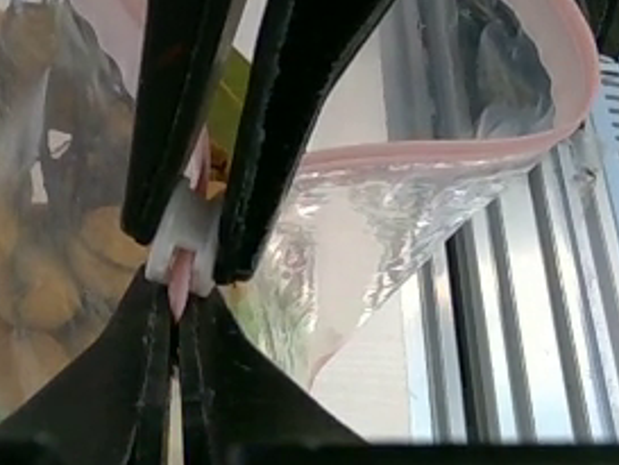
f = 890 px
Q1. Looking at this photo, what's the depth of the surface at column 168, row 23?
A: 10.1 cm B: 17.0 cm
A1. A

Q2. From this vantage point, how far off is the surface at column 590, row 155?
A: 36.6 cm B: 85.7 cm C: 56.0 cm D: 131.3 cm
A2. C

Q3. Give the depth of the surface at column 454, row 46 relative to the camera.
A: 81.6 cm B: 115.6 cm C: 57.5 cm
A3. C

